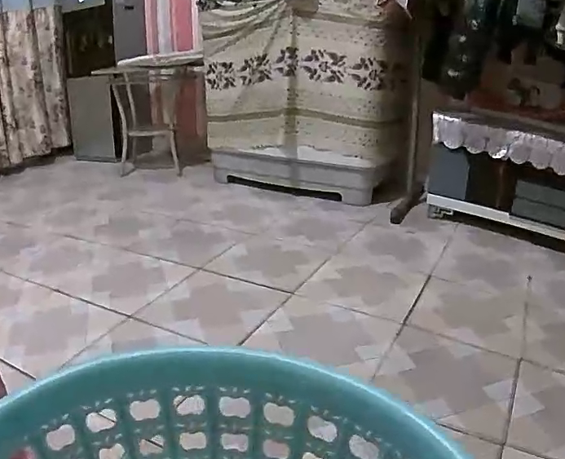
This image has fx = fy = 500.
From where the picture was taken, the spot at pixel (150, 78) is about 2.43 m away.
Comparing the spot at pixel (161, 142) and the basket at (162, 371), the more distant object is the spot at pixel (161, 142).
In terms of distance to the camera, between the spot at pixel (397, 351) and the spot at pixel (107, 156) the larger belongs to the spot at pixel (107, 156).
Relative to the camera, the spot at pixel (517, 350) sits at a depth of 1.09 m.
